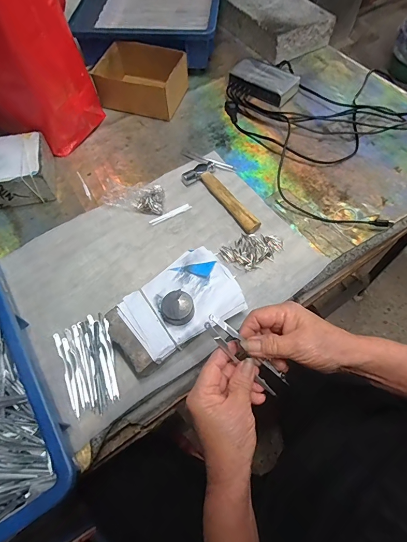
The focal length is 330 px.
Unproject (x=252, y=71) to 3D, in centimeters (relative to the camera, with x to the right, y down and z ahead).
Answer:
(9.7, -39.1, 64.1)

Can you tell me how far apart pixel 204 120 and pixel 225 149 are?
0.281 feet

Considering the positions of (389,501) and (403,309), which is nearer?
(389,501)

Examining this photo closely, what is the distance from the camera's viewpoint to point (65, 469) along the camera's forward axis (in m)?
0.306

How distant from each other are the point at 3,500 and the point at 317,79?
849 millimetres

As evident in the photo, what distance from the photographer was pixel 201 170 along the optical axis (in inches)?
21.51

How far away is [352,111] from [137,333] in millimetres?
535

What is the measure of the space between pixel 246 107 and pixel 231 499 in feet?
1.986

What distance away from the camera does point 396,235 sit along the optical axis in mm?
491

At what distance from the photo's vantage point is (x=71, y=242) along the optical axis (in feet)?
1.642

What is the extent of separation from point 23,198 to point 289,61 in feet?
1.949

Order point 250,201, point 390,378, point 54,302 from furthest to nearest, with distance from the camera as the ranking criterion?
point 250,201
point 54,302
point 390,378

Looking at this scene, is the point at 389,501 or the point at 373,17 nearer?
the point at 389,501

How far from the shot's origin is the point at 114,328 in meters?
0.400

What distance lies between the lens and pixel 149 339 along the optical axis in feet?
1.286

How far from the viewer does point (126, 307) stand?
16.24 inches

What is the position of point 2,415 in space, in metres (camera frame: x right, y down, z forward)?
(-0.226, 0.162, 0.368)

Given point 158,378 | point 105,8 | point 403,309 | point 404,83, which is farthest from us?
point 404,83

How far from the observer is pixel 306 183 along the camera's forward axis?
1.803 feet

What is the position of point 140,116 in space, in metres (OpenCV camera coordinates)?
(-0.121, -0.298, 0.630)

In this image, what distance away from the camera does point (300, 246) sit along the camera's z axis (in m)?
0.493

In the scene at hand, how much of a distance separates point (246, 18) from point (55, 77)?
1.452 feet

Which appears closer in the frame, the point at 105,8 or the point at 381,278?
the point at 105,8
